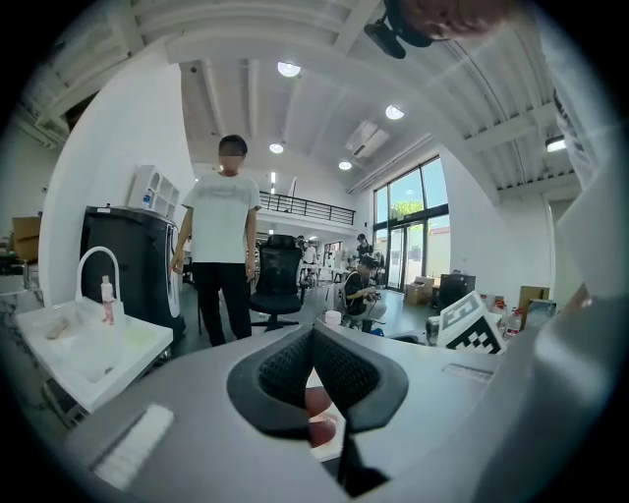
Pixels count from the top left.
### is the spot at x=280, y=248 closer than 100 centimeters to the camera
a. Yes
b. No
b

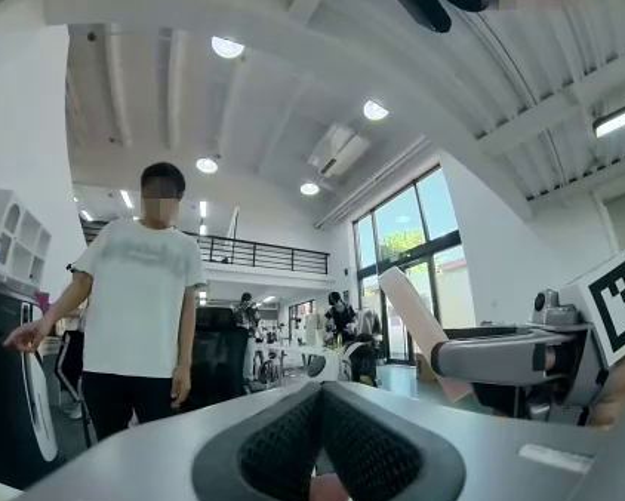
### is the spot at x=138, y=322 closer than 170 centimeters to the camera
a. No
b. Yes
b

